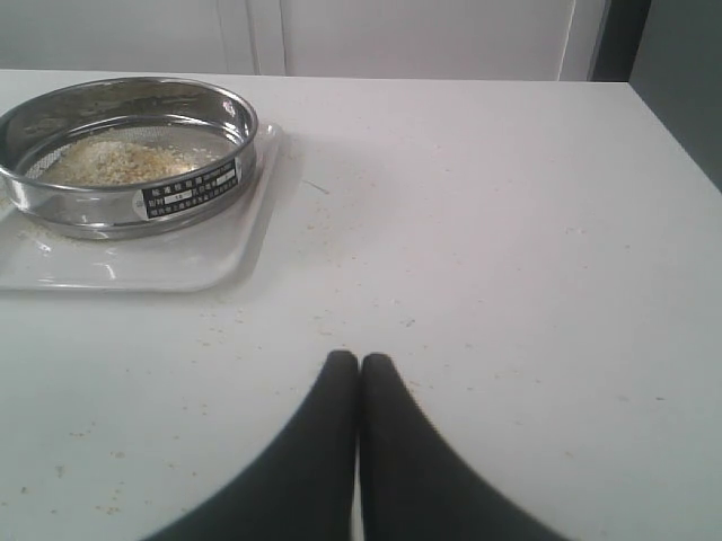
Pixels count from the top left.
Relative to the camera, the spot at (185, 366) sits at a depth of 33.1 cm.
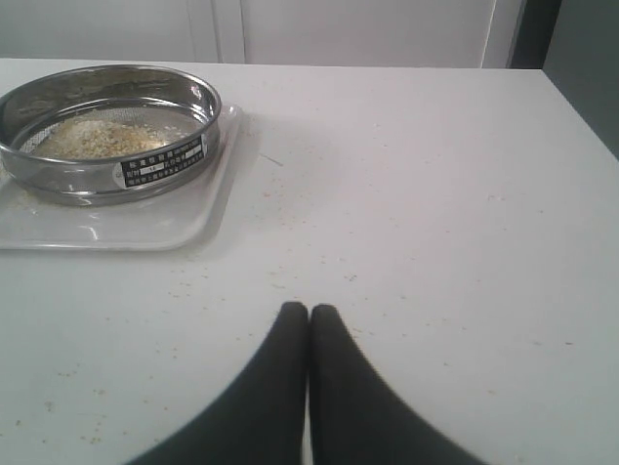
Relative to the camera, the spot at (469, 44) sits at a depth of 86.9 cm.
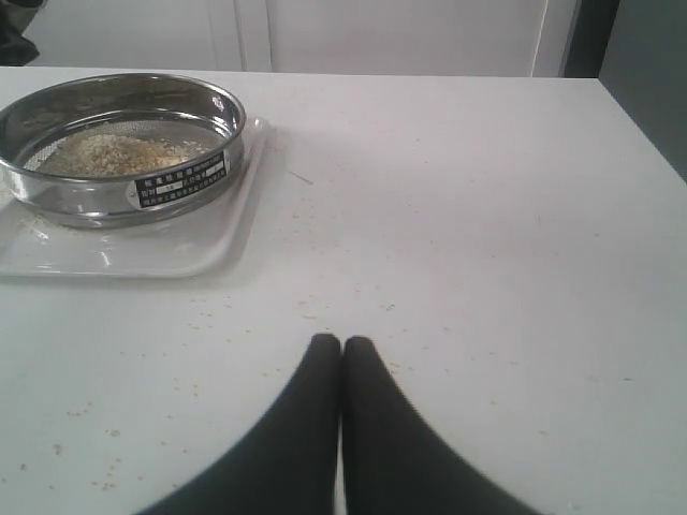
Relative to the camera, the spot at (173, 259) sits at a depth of 39.8 cm.
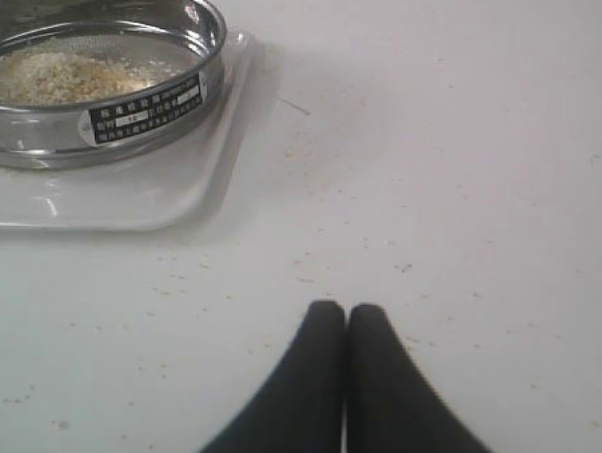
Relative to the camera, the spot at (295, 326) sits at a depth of 33.0 cm.
